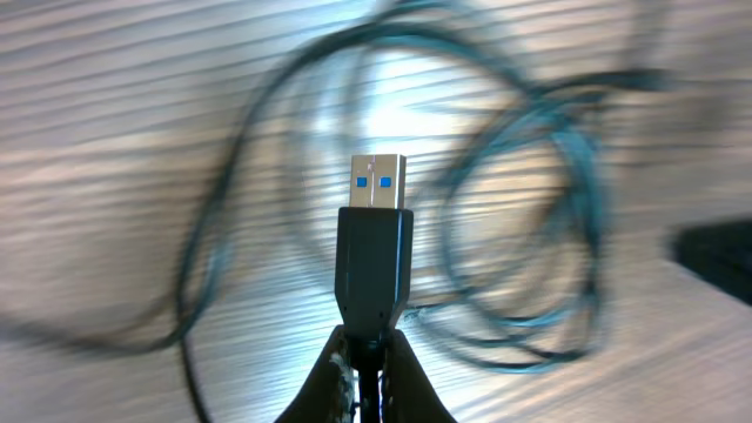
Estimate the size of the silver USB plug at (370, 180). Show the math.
Actual size: about 1.3 cm
Edges: (352, 179), (404, 182)
Size in pixels = sqrt((404 - 352)^2 + (182 - 179)^2) = 52 px
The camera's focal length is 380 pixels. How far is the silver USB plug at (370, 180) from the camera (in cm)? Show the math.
Distance = focal length * actual size / size in pixels = 380 * 1.3 / 52 = 9.5 cm
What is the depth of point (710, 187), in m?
0.230
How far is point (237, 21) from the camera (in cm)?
15.7
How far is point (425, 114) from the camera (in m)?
0.183
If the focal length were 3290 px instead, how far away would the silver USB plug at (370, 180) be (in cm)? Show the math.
Distance = focal length * actual size / size in pixels = 3290 * 1.3 / 52 = 82.2 cm
